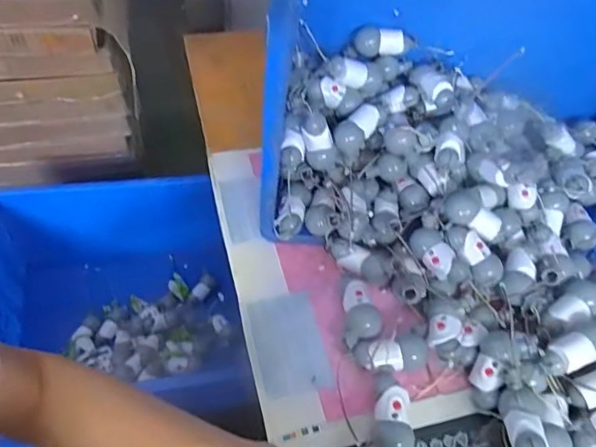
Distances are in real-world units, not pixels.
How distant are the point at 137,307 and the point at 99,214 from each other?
0.204m

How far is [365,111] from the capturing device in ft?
1.881

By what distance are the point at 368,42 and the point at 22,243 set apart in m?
0.738

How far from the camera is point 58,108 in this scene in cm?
96.3

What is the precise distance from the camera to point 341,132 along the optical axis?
1.864 feet

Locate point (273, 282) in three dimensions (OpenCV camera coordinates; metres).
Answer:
(-0.028, 0.066, 0.554)

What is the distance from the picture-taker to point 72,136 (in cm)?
102.1

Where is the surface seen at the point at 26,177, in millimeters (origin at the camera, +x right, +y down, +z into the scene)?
(-591, -101, 1078)

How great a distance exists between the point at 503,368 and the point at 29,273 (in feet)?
2.914

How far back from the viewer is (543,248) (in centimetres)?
54.6

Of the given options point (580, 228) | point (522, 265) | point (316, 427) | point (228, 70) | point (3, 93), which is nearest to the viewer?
point (316, 427)

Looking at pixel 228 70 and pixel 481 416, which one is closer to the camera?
pixel 481 416

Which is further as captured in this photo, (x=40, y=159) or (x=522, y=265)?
(x=40, y=159)

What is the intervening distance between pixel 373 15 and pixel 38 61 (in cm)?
61.8

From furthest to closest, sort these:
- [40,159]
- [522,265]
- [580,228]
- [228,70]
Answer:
[40,159] > [228,70] > [580,228] > [522,265]

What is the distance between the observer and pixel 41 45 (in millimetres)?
865

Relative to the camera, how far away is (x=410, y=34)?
2.114 ft

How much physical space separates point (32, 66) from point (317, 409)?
79.7 centimetres

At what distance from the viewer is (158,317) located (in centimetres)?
95.0

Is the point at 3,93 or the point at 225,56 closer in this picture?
the point at 225,56

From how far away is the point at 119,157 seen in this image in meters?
1.095

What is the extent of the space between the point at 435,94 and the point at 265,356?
1.216 ft

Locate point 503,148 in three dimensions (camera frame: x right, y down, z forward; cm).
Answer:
(25.9, -9.5, 62.4)
